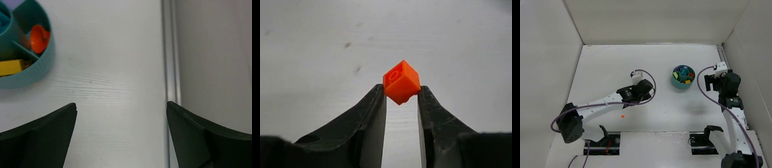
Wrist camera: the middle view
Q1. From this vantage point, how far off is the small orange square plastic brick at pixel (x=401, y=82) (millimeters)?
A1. 132 mm.

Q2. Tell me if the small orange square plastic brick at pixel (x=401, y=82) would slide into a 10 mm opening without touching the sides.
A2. No.

